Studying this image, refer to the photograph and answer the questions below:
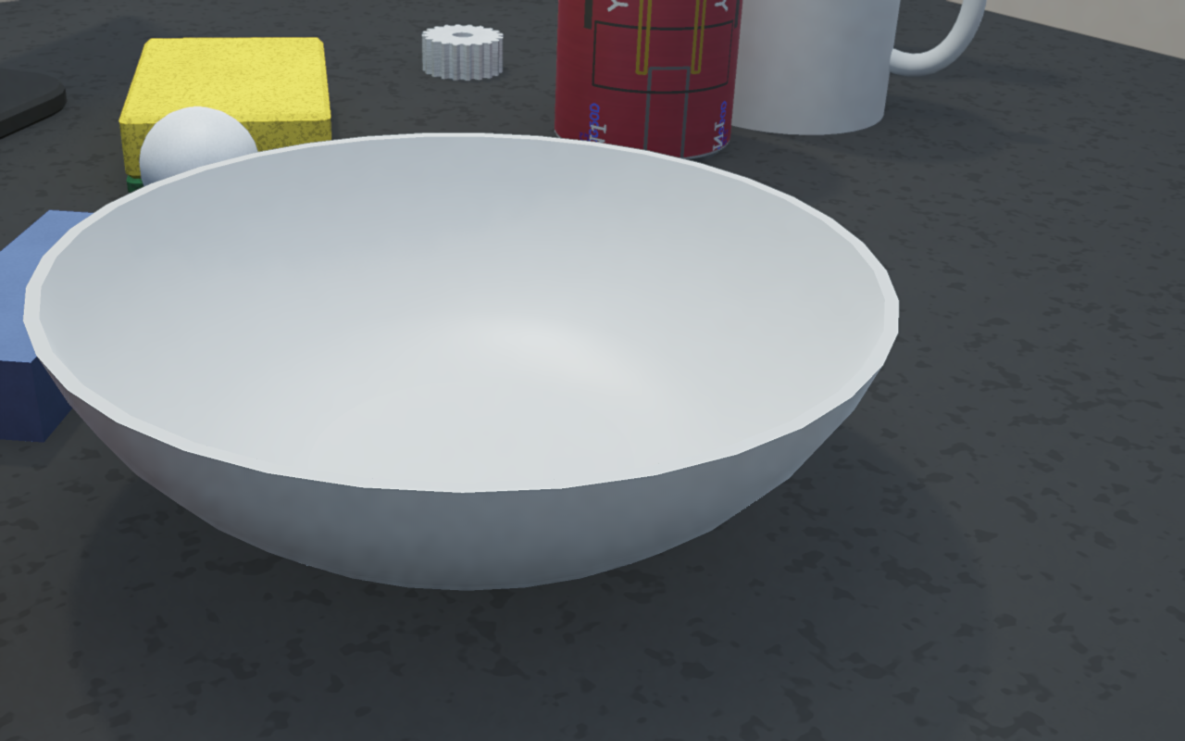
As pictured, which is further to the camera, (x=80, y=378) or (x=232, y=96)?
(x=232, y=96)

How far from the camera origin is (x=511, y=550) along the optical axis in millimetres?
242

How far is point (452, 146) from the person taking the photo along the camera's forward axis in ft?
1.287

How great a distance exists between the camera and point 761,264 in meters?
0.360

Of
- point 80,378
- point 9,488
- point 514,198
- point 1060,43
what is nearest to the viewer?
point 80,378

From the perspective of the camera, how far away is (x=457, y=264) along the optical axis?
0.391 metres

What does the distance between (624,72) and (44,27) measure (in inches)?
13.68

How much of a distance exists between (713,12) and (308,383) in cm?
24.7

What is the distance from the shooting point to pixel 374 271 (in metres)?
0.384

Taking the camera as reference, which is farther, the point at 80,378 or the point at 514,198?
the point at 514,198

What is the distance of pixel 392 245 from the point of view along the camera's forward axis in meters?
0.388

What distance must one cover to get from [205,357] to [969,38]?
392 millimetres

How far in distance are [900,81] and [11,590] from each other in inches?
20.28

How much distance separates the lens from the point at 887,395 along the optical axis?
1.253 ft

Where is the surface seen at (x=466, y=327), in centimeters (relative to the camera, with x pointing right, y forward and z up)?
(-3.6, 38.4, 1.2)

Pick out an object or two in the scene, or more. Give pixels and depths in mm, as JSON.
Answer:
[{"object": "bowl", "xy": [461, 349], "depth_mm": 380}]

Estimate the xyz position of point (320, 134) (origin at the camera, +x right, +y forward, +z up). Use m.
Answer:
(-0.099, 0.496, 0.086)

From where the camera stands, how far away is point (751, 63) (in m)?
0.584
